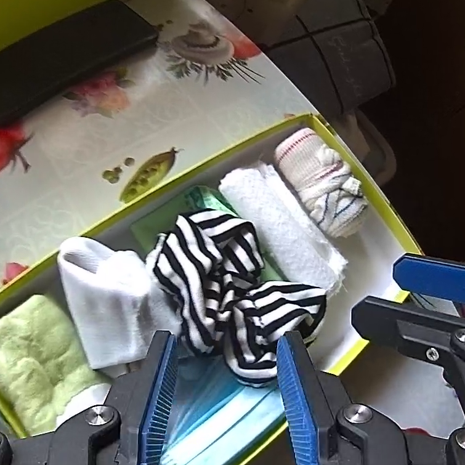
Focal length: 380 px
### After a top-bottom mirror of this image, would the white sock at (103, 302) sit in the right or left half?
Left

### A time-of-flight sensor at the camera times light round trips. Which gives the longer round trip: the white sock at (103, 302) or the black phone?
The black phone

